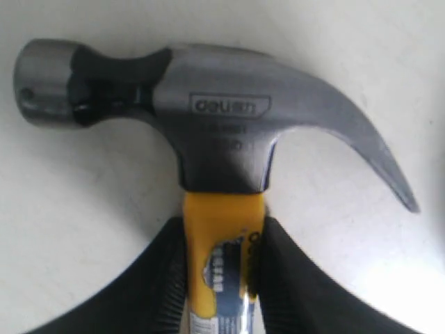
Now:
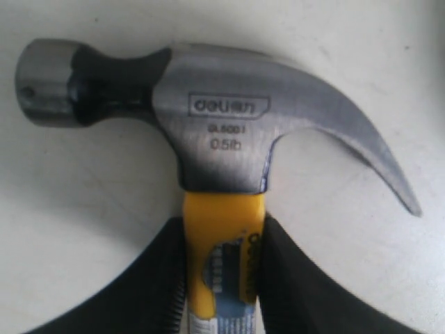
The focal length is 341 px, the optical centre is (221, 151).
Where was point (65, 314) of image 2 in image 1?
on the gripper
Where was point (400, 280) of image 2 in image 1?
hidden
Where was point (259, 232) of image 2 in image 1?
on the gripper
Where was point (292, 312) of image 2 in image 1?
on the gripper
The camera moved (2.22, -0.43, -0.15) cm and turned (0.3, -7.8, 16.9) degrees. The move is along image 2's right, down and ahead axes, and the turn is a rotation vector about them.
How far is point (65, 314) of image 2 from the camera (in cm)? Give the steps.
In image 1: it moves with the camera, so can't triangulate
Depth by eye ≈ 6.4 cm
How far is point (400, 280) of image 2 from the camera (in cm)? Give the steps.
In image 1: hidden, so can't triangulate
Depth by eye ≈ 12.8 cm
